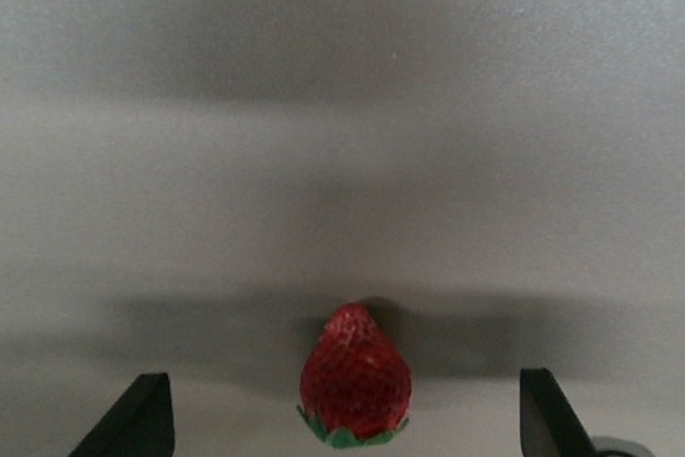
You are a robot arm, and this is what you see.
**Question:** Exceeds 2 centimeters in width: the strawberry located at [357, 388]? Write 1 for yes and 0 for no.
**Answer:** 1

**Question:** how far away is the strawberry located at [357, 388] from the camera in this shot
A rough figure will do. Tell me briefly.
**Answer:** Depth: 16 centimeters.

